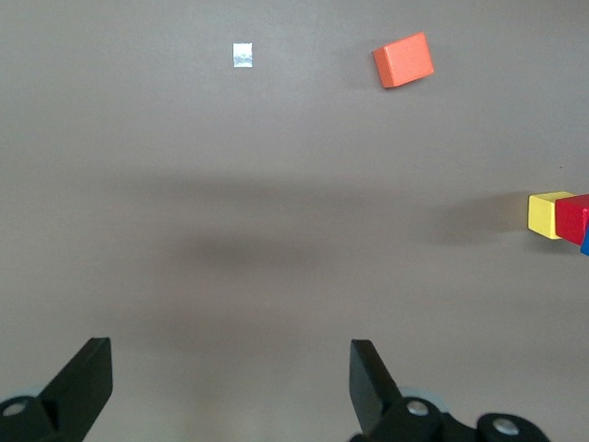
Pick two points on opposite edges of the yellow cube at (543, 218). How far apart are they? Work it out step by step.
Actual size: about 5.7 cm
Edges: (539, 234), (552, 193)
Size in pixels = sqrt((552 - 539)^2 + (234 - 193)^2) = 43 px
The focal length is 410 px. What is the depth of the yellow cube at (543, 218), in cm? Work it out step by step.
Depth = focal length * actual size / size in pixels = 410 * 5.7 / 43 = 54.3 cm
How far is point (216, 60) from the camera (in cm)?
52.1
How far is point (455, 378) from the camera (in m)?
0.622
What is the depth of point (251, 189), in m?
0.558
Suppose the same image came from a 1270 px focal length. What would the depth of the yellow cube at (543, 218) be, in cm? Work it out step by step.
Depth = focal length * actual size / size in pixels = 1270 * 5.7 / 43 = 168.3 cm
